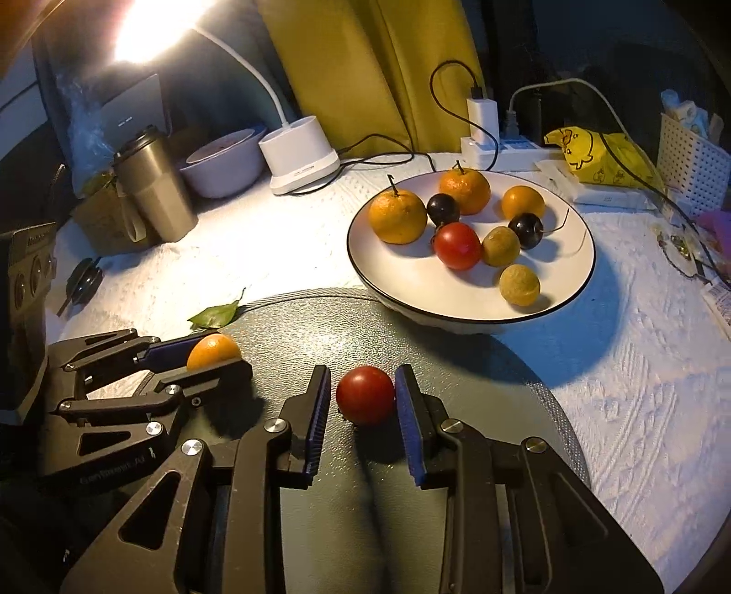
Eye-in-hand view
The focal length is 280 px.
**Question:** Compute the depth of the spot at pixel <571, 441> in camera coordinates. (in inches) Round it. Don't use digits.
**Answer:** four inches

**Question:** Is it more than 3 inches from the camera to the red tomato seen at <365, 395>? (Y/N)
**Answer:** Y

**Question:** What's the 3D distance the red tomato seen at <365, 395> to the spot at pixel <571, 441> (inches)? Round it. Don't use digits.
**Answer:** four inches

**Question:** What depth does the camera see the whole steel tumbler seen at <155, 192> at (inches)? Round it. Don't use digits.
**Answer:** eleven inches

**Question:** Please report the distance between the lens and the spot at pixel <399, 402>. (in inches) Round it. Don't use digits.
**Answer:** four inches

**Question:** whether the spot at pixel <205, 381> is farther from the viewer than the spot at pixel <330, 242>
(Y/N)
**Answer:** N

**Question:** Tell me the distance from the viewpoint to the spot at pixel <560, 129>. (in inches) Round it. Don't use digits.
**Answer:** eight inches

